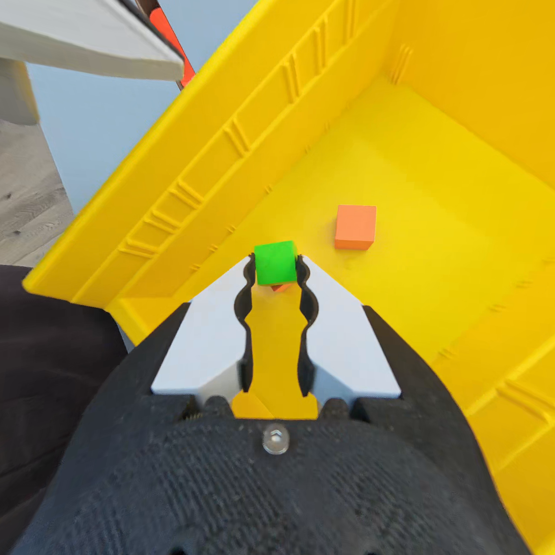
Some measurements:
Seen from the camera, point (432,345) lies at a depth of 6.7 inches.
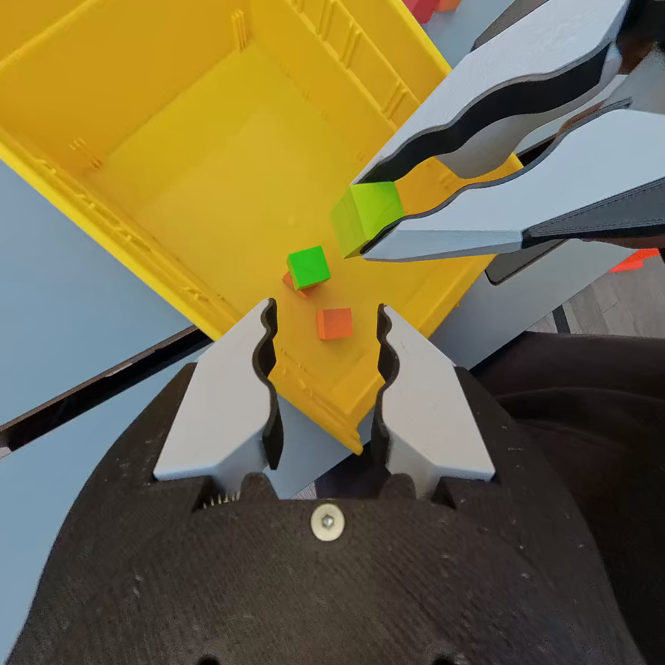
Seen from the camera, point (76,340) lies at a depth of 8.4 inches.
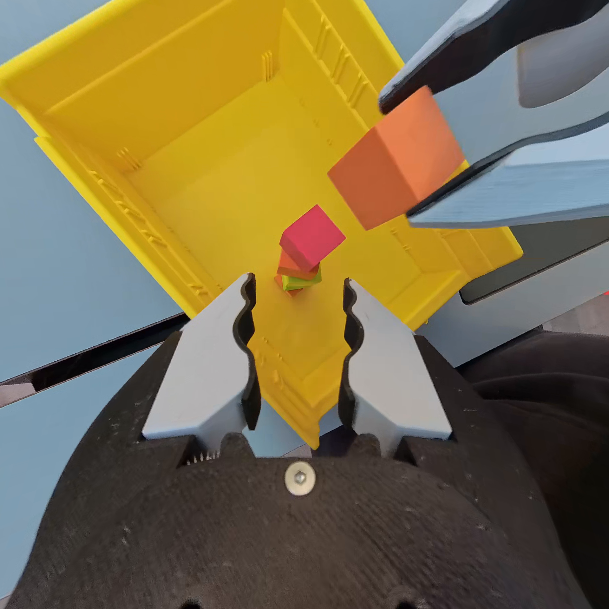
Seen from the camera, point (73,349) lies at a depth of 9.2 inches.
